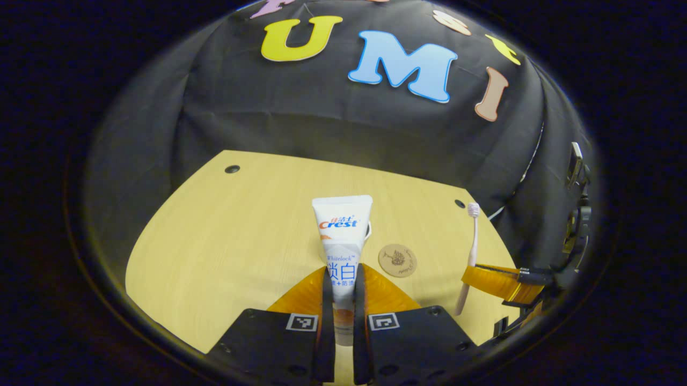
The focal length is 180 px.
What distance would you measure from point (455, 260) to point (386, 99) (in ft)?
2.251

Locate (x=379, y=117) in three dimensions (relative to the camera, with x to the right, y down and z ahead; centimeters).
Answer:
(14.3, -36.2, 61.3)

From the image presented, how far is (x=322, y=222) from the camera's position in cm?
9.9

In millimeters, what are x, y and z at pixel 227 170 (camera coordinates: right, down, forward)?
(-445, -112, 546)

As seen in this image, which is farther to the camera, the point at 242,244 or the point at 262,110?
the point at 262,110

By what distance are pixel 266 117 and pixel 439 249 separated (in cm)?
84.1

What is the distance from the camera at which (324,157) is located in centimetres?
73.6

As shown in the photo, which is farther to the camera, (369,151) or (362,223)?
(369,151)

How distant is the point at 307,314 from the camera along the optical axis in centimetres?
6.5

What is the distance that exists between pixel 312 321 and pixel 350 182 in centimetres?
58.0

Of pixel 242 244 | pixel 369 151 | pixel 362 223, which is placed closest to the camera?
pixel 362 223

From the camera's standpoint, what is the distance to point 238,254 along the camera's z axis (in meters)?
0.297

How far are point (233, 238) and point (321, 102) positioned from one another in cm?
60.3

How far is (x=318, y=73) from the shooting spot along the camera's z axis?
0.489 meters

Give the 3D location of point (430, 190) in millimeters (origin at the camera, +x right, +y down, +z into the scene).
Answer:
(387, -30, 701)

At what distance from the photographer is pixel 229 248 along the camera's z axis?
303mm

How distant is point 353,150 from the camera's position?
28.00 inches

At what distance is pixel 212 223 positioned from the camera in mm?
343

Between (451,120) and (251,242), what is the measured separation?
853 mm

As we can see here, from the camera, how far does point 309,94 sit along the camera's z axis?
0.548 metres

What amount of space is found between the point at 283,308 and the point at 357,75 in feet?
2.390

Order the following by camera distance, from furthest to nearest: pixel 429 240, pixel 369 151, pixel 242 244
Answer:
pixel 369 151 → pixel 429 240 → pixel 242 244
